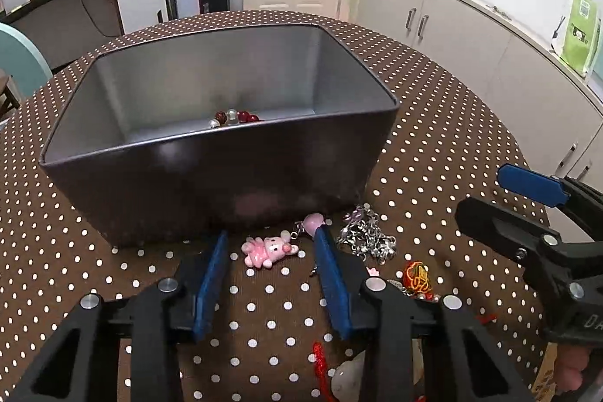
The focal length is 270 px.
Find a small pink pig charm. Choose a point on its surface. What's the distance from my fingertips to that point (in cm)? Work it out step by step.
Where the fingertips would meet: pixel (270, 237), depth: about 13.1 cm
Small pink pig charm: pixel (262, 252), depth: about 12.1 cm
Ahead = object depth - fingertip depth = 12.1 - 13.1 = -1.0 cm
Right of the fingertips: about -0.4 cm
Down from the fingertips: about 0.5 cm
Distance = sqrt(ahead^2 + right^2 + down^2) = sqrt((-1.0)^2 + (-0.4)^2 + 0.5^2) = 1.2 cm
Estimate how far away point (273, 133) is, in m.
0.085
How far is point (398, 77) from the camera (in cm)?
24.4
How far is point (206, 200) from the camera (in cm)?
10.5
